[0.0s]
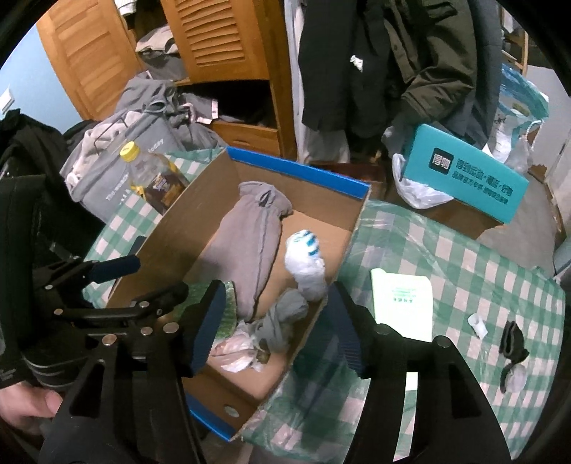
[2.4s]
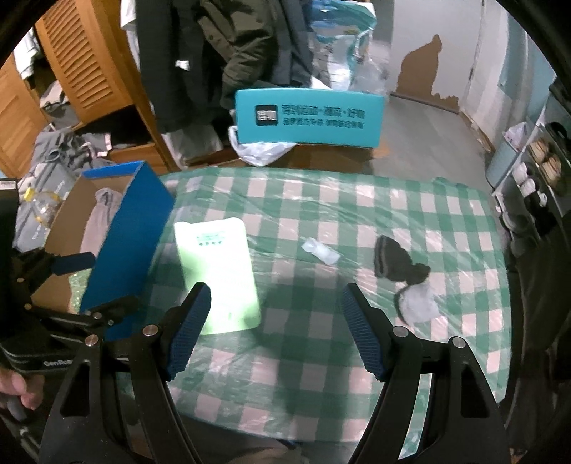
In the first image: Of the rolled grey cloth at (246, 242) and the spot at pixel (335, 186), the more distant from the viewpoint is the rolled grey cloth at (246, 242).
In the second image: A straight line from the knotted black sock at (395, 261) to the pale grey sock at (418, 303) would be 6.5 cm long.
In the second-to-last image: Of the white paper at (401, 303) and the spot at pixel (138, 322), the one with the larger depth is the white paper at (401, 303).
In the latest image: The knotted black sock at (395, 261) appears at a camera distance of 25.8 cm.
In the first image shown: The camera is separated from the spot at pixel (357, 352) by 6.6 cm.
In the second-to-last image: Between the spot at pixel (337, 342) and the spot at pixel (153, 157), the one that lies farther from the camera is the spot at pixel (153, 157).
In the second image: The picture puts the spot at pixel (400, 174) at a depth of 83.8 cm.
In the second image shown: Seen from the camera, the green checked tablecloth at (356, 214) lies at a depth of 33.0 cm.
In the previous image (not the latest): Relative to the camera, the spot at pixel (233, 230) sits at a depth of 31.8 cm.
